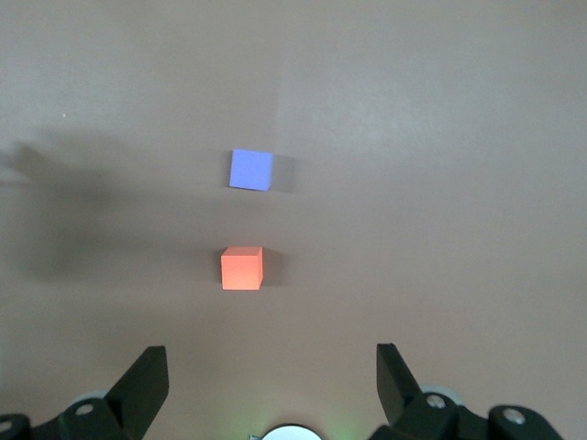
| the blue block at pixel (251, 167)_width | 0.063 m |
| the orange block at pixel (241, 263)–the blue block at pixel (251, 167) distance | 0.161 m |
